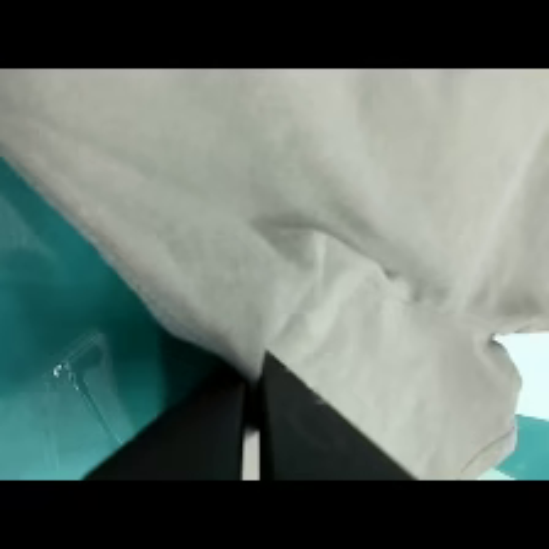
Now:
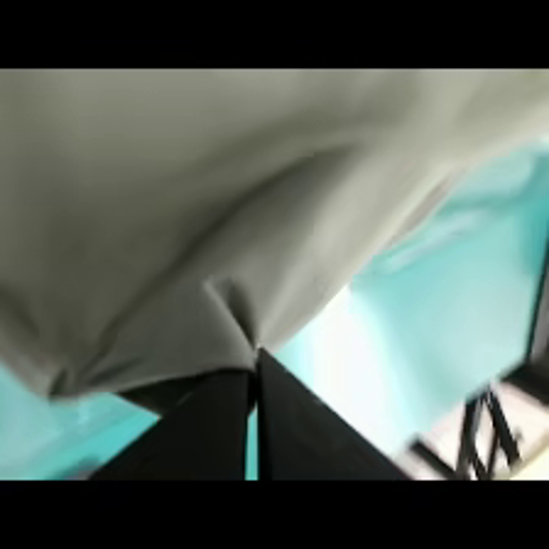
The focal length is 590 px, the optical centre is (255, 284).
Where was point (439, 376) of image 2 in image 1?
out of view
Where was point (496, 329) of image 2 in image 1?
out of view
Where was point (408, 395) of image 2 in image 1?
out of view
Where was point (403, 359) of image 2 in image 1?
out of view
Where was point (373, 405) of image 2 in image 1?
out of view
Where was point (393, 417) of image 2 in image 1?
out of view
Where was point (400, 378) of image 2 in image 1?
out of view
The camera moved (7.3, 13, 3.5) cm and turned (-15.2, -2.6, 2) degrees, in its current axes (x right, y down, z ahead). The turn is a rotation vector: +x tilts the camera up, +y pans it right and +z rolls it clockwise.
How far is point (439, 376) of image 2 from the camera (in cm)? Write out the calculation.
In image 1: out of view, so can't triangulate
Depth by eye ≈ 48.3 cm
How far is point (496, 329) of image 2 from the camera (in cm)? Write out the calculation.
In image 1: out of view, so can't triangulate
Depth by eye ≈ 51.2 cm
